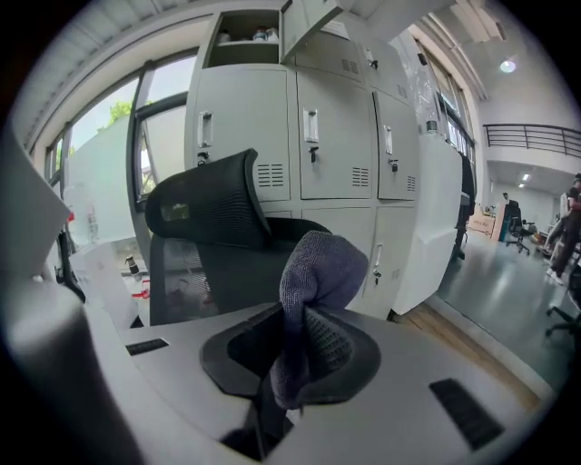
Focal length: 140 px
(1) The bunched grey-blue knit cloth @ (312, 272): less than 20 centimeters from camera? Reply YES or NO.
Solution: YES.
